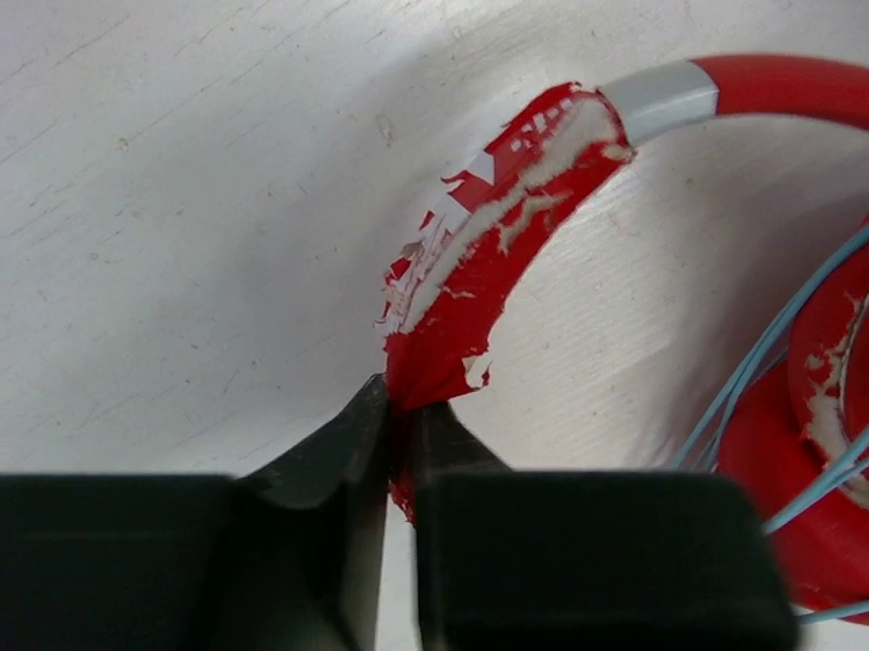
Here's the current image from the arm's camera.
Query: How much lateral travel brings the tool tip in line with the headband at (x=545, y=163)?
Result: 2.7 cm to the right.
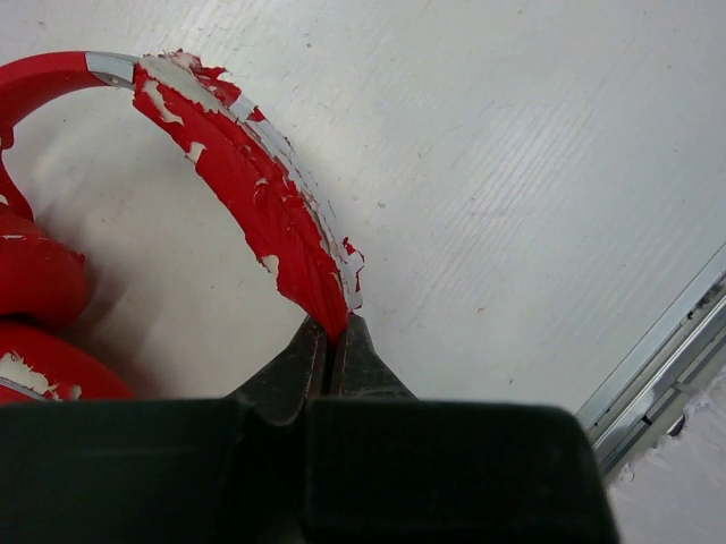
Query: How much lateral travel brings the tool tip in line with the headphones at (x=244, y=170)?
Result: 2.2 cm to the left.
